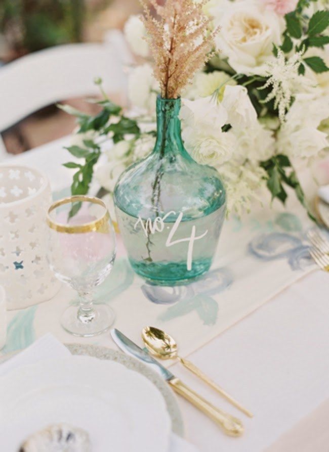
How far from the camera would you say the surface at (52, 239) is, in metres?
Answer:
1.033 m
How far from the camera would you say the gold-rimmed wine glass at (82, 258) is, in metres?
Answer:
1.041 m
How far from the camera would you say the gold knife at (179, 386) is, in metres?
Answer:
0.983 m
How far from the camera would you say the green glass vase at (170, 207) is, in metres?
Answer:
1.108 m
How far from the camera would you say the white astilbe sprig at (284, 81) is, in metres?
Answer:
1.120 m
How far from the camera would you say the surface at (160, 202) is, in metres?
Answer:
1.110 m
